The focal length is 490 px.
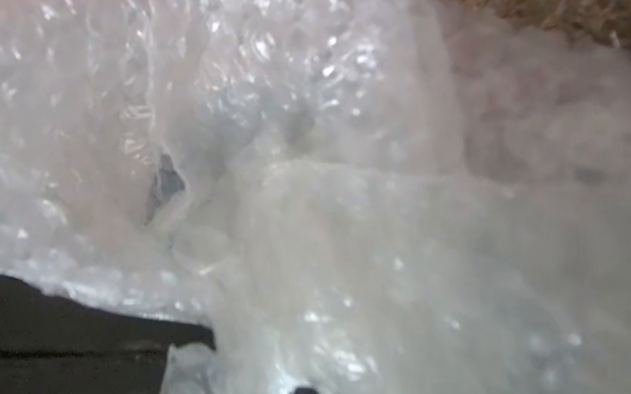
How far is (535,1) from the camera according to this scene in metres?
0.129

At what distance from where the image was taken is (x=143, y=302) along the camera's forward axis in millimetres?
113

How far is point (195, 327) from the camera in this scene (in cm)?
11.7

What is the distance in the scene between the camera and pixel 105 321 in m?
0.110
